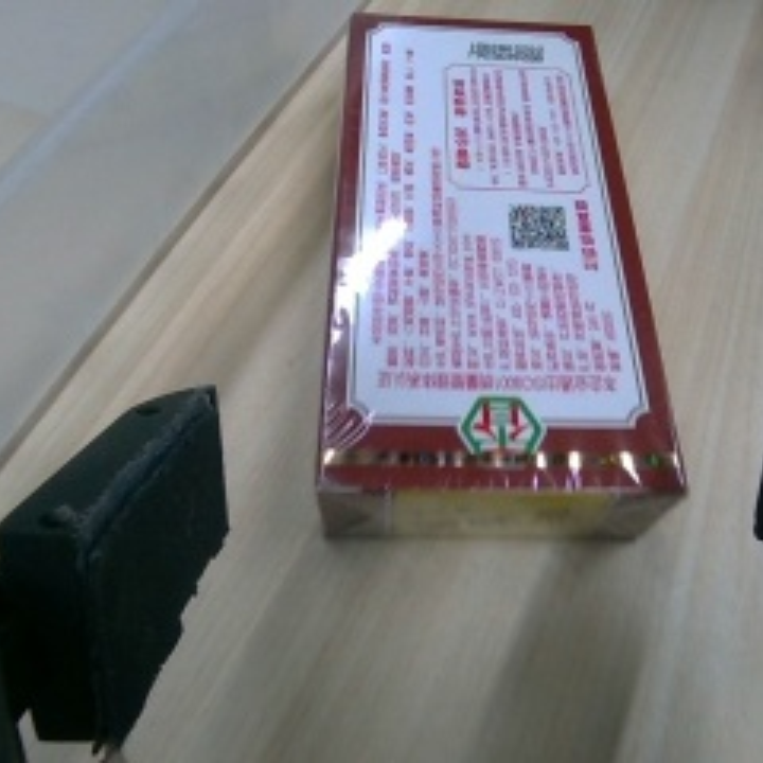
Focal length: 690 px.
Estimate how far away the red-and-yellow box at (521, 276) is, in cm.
12.8
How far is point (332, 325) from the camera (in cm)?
12.0
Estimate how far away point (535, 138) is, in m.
0.145
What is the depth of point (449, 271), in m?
0.126
